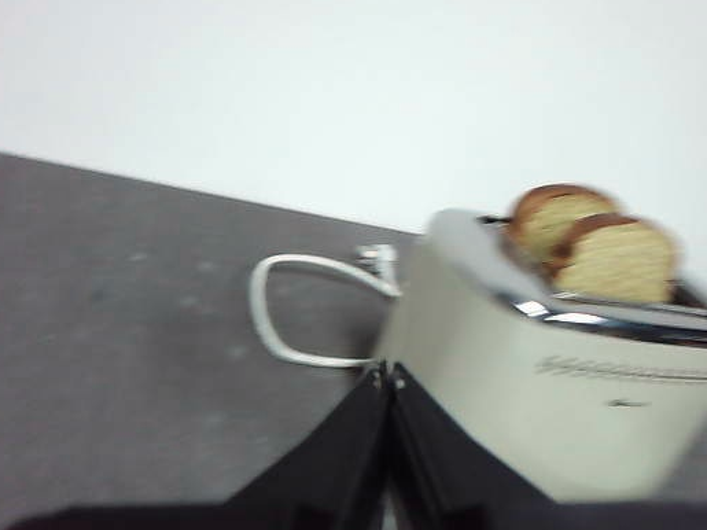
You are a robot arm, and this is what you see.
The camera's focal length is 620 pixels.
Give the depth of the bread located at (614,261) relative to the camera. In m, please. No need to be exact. roughly 0.41 meters
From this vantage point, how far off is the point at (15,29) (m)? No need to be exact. roughly 0.71 meters
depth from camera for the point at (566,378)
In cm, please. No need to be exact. roughly 38 centimeters
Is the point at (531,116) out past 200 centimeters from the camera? no
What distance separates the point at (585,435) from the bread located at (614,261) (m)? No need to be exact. roughly 0.12 meters
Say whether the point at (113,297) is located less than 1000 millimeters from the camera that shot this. yes
